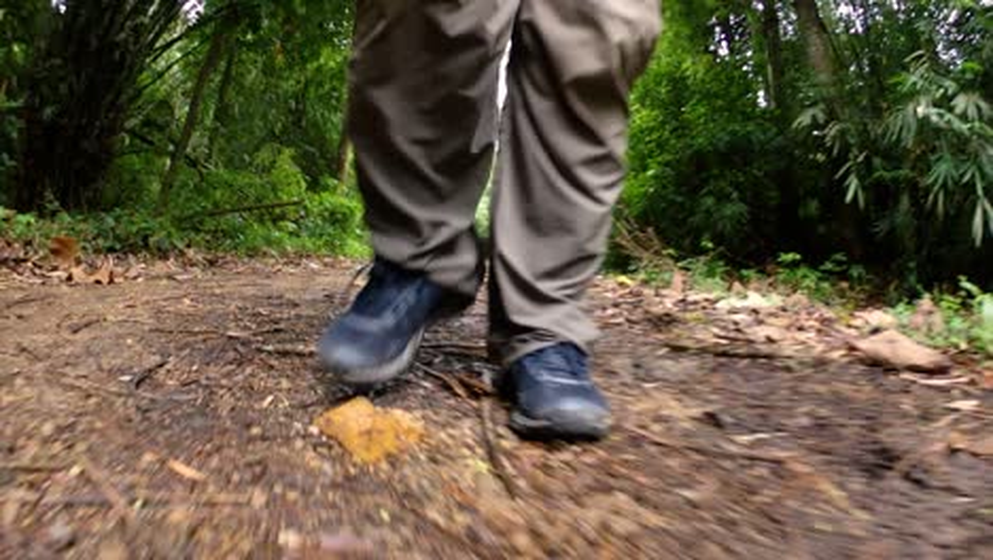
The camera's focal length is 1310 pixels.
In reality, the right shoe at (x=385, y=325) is 0.3 ft wide.
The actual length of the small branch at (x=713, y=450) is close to 0.6 ft.
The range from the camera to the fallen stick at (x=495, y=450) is 4.5 ft.
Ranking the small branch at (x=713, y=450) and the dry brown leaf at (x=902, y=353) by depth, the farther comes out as the dry brown leaf.
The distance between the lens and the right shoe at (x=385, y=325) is 4.9 ft.
